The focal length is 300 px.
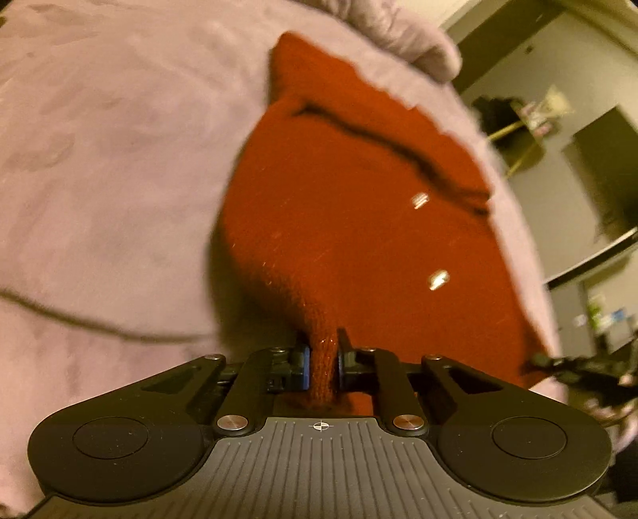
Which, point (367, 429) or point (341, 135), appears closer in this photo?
point (367, 429)

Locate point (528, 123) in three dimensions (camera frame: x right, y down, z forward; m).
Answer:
(1.485, -1.002, 1.573)

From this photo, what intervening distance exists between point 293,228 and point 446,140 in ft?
1.42

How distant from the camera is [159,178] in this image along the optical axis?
0.617 feet

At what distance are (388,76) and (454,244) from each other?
1.603 ft

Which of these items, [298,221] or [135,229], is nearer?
[135,229]

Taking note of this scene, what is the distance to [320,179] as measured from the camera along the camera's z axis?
0.25 metres

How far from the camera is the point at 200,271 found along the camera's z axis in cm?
18.0

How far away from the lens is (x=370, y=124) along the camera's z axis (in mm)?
340

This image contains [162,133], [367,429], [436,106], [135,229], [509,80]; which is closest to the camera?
[367,429]

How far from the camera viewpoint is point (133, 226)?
162 millimetres

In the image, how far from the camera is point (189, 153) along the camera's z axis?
0.21m

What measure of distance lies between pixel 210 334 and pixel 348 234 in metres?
0.13

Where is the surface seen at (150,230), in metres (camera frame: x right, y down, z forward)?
(-0.109, -0.021, 0.169)

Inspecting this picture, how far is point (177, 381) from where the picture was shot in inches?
3.11

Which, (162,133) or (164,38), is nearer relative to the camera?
(162,133)

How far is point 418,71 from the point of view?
2.730 ft

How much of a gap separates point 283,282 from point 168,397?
90mm

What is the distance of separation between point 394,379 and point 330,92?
1.138 ft

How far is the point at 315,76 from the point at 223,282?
297 mm

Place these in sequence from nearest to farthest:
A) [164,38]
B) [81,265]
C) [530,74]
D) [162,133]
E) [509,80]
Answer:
[81,265] < [162,133] < [164,38] < [530,74] < [509,80]

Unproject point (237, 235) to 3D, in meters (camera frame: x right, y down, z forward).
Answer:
(-0.051, -0.017, 0.177)

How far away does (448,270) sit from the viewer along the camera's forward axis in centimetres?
30.9
